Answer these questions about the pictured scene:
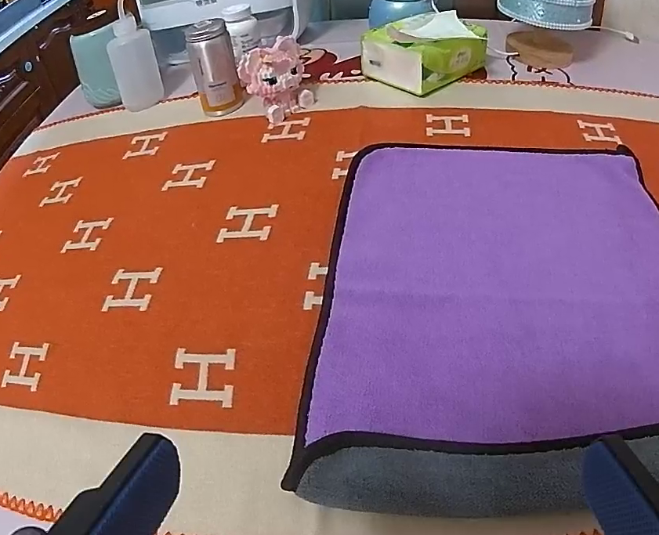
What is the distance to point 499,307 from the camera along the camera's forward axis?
323mm

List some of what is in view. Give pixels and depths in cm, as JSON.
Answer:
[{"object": "towel", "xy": [505, 305], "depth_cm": 32.3}]

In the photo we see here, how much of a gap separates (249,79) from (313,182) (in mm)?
157

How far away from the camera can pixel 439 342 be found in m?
0.310

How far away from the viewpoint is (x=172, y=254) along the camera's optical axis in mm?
406

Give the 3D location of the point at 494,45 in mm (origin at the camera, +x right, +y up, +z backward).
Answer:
(237, 339, -639)

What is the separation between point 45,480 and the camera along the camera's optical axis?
276 millimetres

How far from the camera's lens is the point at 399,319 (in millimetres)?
327

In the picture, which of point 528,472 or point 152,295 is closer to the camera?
point 528,472

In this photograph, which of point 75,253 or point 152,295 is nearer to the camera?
point 152,295

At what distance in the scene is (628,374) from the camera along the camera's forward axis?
0.895 ft

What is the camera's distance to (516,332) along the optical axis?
308 mm

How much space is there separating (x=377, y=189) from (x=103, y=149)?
1.203 ft

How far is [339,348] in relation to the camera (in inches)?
12.45

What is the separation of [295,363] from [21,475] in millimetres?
228

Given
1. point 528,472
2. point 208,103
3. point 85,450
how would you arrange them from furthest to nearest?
point 208,103 → point 85,450 → point 528,472

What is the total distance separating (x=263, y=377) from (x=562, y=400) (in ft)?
0.642

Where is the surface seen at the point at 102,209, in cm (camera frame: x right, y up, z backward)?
(-24.0, 6.4, -46.8)
